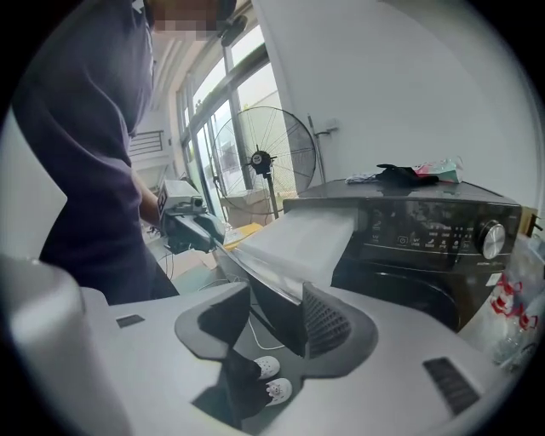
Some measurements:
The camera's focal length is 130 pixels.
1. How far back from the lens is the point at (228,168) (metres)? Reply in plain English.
The camera is separated from the point at (228,168) by 2.239 m.
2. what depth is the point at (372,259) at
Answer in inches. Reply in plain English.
Measured from the camera, the point at (372,259) is 9.0 in away.
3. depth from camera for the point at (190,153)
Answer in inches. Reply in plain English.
The point at (190,153) is at a depth of 127.0 in.
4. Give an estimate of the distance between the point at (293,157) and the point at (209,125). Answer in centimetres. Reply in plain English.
In the real scene, the point at (293,157) and the point at (209,125) are separated by 237.3 cm, point to point.
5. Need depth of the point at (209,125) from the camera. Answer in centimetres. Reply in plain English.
From where the picture was taken, the point at (209,125) is about 220.4 cm away.
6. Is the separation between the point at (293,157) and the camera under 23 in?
No.
